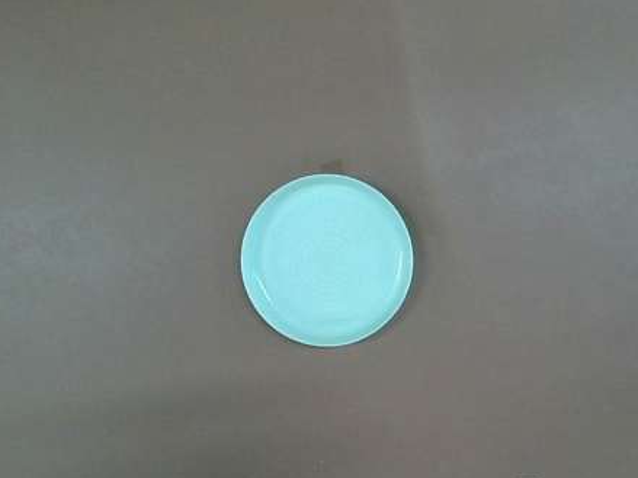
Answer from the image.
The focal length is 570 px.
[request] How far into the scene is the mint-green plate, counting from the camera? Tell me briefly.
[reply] 0.620 meters or so.
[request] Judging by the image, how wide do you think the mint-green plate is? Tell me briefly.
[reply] About 0.186 meters.
